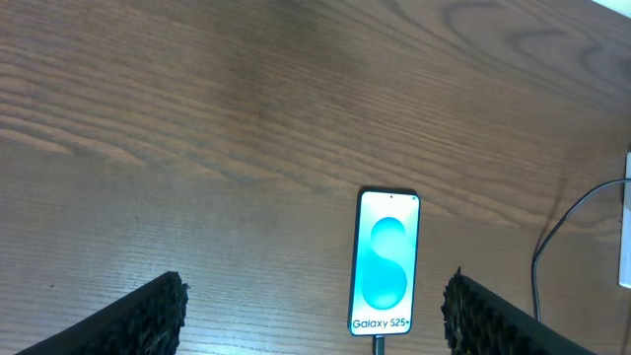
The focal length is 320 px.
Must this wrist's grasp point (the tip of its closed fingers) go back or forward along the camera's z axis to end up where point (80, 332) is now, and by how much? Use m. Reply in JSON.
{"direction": "back", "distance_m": 0.035}

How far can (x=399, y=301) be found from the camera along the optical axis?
352 mm

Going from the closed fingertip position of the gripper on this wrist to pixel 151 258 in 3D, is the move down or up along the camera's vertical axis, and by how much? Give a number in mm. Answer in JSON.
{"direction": "down", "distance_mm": 40}

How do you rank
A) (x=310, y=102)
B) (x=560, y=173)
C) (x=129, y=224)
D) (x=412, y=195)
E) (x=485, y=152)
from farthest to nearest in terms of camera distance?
(x=560, y=173), (x=485, y=152), (x=412, y=195), (x=310, y=102), (x=129, y=224)

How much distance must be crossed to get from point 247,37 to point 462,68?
26.5 centimetres

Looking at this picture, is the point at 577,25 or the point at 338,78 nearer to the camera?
the point at 338,78

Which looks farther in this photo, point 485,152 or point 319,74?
point 485,152

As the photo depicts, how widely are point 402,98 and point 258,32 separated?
0.575 feet

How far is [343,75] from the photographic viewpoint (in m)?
0.35

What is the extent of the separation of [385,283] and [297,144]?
178mm

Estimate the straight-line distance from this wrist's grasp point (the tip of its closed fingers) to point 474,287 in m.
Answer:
0.04

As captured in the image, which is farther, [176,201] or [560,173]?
[560,173]

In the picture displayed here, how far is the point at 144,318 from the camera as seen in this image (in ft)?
0.24

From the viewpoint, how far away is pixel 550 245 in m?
0.44

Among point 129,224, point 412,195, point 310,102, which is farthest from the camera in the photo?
point 412,195

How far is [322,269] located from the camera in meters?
0.34

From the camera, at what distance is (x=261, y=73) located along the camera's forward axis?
0.33m

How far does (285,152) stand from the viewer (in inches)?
13.01

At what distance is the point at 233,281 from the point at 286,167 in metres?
0.12

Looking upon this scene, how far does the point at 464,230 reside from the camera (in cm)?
39.4

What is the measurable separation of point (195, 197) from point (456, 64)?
1.129 ft

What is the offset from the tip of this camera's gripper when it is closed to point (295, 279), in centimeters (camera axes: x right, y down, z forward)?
(-2.3, 7.1, 23.4)

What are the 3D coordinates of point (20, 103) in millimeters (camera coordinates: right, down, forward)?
(-249, -62, 265)

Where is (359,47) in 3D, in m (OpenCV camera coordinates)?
(0.046, -0.146, 0.359)

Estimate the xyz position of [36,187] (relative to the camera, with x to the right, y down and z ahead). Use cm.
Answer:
(-23.7, 0.8, 26.6)

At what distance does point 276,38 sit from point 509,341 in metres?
0.33

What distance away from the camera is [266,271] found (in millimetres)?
321
